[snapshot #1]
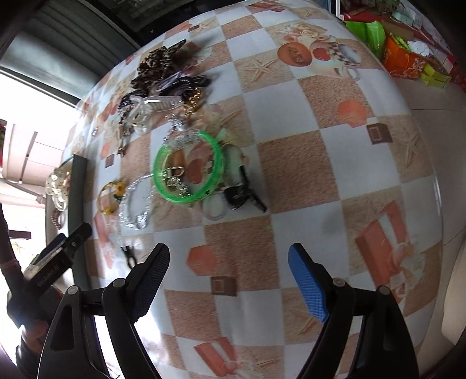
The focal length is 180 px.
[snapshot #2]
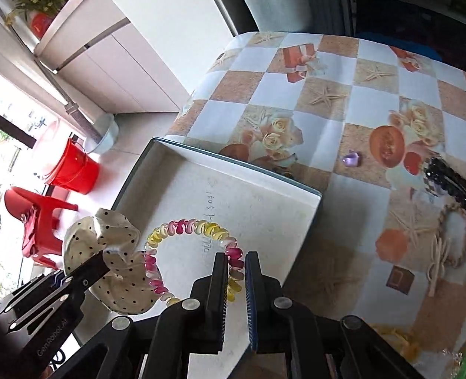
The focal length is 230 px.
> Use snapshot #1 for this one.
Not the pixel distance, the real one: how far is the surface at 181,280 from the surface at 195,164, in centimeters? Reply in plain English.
My estimate is 12.3 centimeters.
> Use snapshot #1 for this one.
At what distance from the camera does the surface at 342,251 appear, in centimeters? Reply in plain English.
Approximately 12.3 centimeters.
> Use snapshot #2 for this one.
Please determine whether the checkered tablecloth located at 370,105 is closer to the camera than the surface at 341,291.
no
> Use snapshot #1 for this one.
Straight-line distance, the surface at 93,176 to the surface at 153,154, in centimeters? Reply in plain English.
Around 16.1 centimeters.
